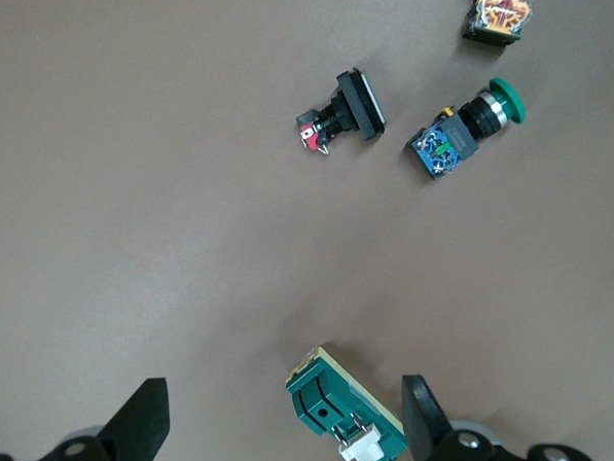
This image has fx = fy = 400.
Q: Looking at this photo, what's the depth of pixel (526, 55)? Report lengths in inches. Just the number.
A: 11.5
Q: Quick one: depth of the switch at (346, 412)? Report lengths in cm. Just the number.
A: 33.1
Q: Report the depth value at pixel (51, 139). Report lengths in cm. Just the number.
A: 34.2
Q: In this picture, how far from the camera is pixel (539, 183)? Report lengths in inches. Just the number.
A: 12.4
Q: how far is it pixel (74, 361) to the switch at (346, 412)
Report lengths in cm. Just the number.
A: 27.6
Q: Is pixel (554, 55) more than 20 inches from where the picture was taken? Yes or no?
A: No.
